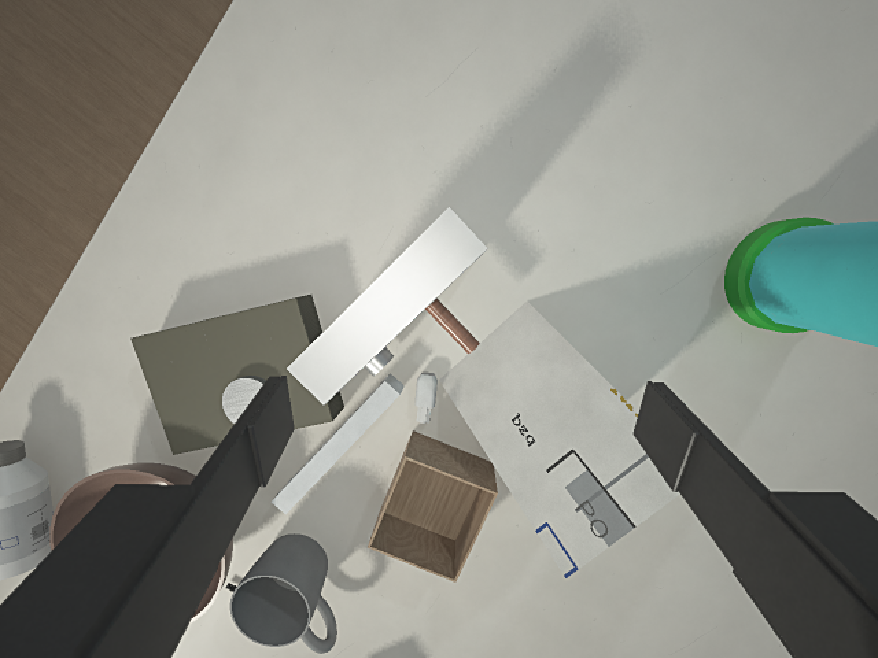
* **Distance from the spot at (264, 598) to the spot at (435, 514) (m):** 0.18
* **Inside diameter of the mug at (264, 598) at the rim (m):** 0.07
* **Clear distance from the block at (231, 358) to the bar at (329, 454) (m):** 0.01
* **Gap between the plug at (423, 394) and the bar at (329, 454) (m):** 0.01
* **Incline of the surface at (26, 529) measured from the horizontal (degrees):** 69
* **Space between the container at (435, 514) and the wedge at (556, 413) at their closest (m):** 0.02
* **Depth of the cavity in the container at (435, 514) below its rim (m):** 0.05
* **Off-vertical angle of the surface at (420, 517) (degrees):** 89
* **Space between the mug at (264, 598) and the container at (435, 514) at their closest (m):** 0.07
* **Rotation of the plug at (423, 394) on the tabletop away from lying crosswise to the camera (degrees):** 84
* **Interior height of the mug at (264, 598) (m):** 0.05
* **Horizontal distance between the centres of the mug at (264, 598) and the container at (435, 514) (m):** 0.16
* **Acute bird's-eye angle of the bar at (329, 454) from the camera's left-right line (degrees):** 47
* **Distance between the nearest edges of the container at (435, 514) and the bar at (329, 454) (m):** 0.03
